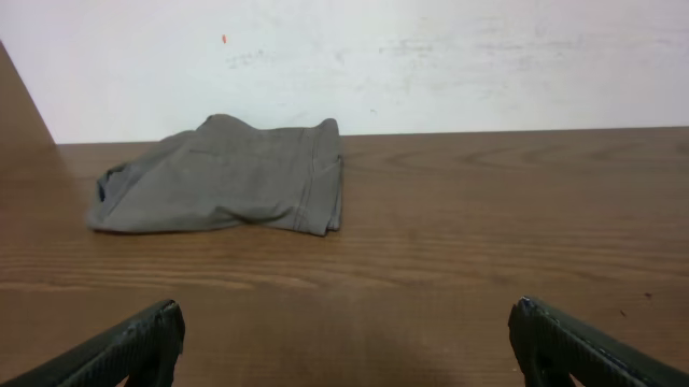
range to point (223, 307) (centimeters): 30.4
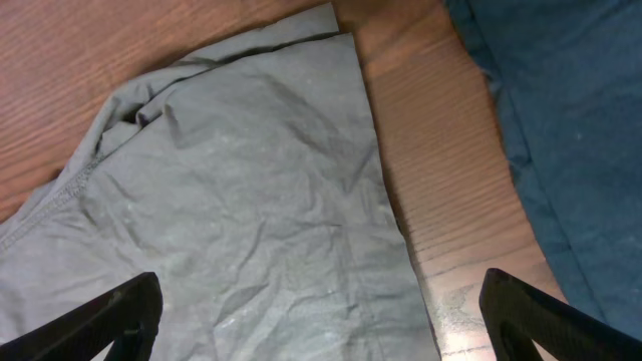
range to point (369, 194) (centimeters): 26.0
